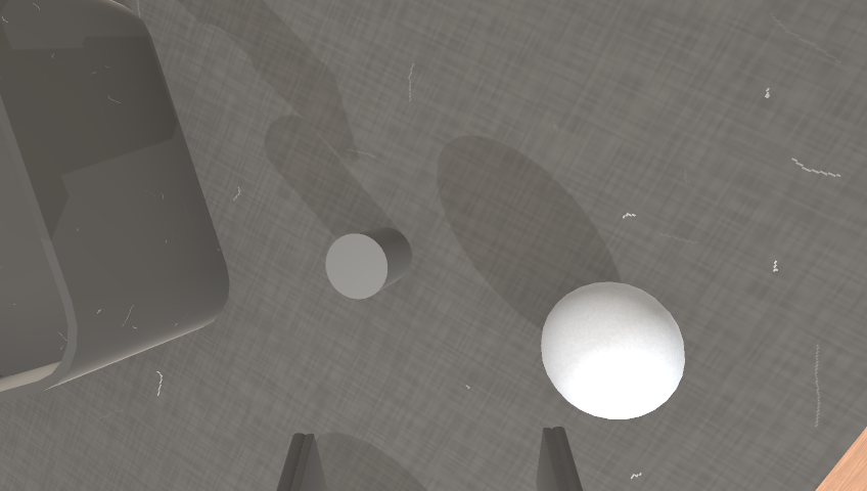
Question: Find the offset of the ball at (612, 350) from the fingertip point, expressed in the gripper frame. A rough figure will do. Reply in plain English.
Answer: Should be 5 centimetres right, 1 centimetre up and 2 centimetres forward.

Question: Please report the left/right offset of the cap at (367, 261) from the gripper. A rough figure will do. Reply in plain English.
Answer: Maybe 2 centimetres left.

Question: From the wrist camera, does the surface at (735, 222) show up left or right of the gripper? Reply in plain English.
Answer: Pretty sure it's right.

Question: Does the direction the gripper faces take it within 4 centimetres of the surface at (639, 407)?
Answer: No

